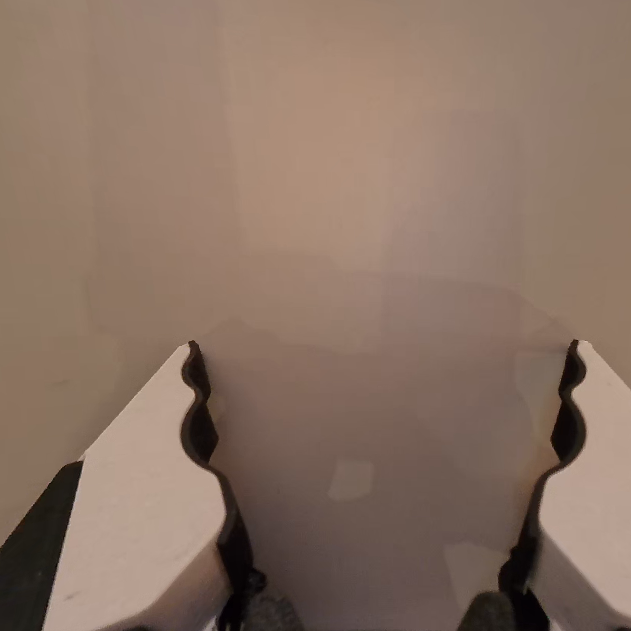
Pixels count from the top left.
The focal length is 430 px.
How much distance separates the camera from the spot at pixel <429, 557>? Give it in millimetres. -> 123 millimetres
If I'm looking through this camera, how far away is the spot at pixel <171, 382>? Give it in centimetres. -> 11.0 centimetres
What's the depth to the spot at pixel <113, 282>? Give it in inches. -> 6.7 inches
